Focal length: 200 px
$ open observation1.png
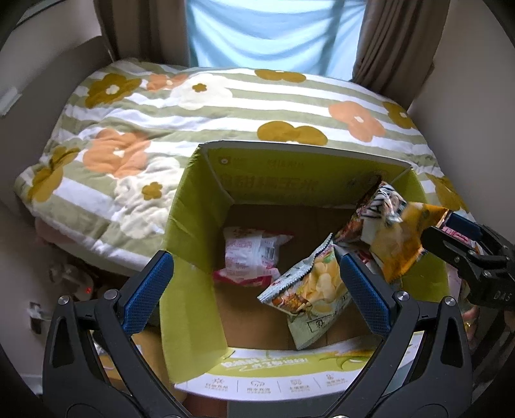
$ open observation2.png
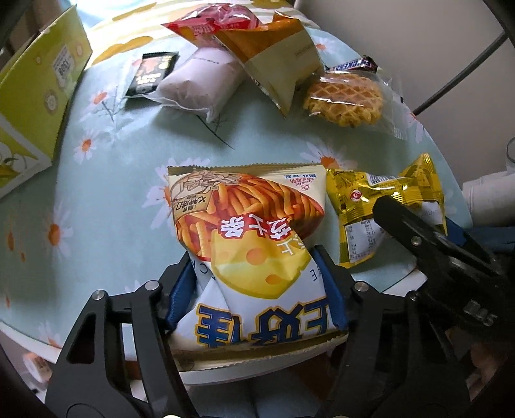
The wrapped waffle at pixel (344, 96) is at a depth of 16cm.
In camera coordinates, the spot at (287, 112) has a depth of 18cm.
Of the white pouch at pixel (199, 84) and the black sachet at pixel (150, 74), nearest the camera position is the white pouch.
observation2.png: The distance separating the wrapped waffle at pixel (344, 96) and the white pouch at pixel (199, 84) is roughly 14cm.
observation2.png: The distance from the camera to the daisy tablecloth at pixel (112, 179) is 15cm.
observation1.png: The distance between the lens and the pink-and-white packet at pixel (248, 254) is 23cm.
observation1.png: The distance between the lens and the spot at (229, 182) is 26cm.
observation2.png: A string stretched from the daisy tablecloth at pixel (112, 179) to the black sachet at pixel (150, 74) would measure 14cm.
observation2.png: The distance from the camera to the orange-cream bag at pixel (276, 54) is 14cm.
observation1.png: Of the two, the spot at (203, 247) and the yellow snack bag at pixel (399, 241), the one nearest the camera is the yellow snack bag at pixel (399, 241).
